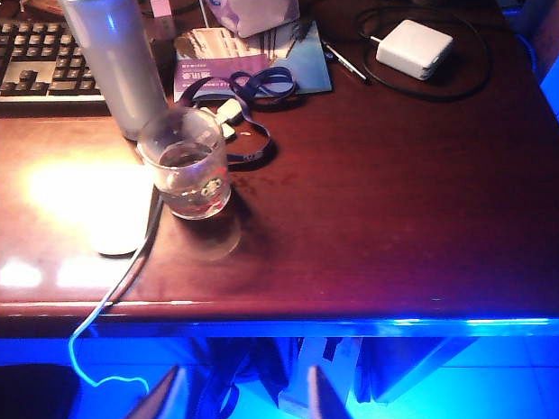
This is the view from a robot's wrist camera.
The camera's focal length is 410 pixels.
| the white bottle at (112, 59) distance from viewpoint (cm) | 40.8 |
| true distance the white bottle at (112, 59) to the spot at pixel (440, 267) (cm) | 38.6 |
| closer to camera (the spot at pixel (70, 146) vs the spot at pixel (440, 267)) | spot at pixel (440, 267) |
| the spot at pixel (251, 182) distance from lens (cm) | 47.0 |
